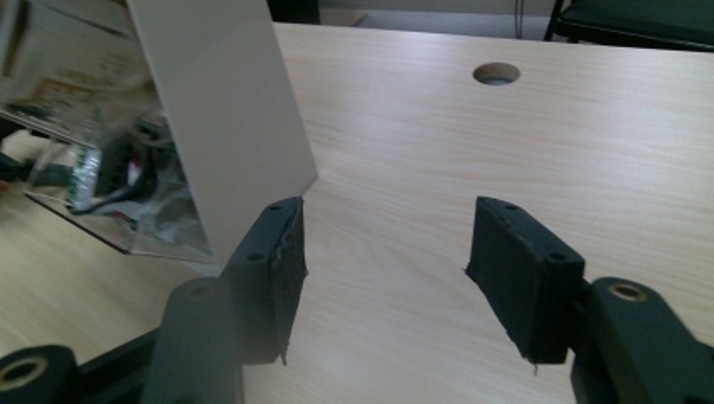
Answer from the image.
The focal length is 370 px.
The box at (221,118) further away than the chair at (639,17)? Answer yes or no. No
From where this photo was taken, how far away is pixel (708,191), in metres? Depth: 0.256 m.
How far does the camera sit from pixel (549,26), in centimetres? That's 103.3 cm.
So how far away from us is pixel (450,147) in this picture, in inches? I'd say 13.0 in.
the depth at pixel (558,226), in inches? Around 10.1 in.
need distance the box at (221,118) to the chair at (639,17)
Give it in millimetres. ~1131 mm
